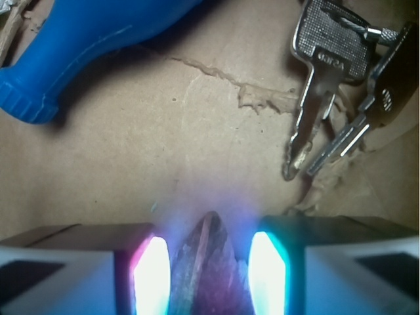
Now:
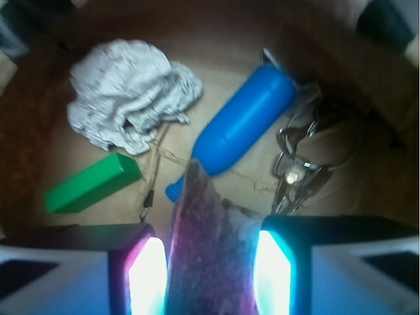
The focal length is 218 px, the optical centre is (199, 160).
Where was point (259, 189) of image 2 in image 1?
[252, 105]
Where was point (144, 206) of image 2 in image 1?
out of view
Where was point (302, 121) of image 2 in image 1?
out of view
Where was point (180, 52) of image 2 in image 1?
out of view
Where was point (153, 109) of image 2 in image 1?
out of view
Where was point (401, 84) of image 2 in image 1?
out of view
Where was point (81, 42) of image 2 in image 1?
out of view
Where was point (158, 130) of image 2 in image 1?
out of view
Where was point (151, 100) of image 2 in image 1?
out of view
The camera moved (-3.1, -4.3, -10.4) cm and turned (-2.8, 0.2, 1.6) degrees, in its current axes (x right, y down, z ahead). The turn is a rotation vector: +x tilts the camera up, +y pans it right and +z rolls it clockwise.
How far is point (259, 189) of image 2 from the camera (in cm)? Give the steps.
Match in image 1: (252, 105)
Lens distortion: small
Corrected for the turn = (252, 105) rotated by (2.8, -0.2, -1.6) degrees = (250, 92)
Shift in y = 92 - 189 = -97 px
Pixels from centre = 92 - 160 = -68 px
Depth = (focal length * move down - pixels from centre * move ahead) / shift = (218 * (-4.3) - (-68) * (-10.4)) / (-97) = (-937.4 - 707.2) / (-97) = -1644.6 / (-97) = 17.0 cm
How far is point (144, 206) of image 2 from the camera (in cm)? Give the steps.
Match in image 1: out of view, so can't triangulate
Depth by eye ~ 17.0 cm
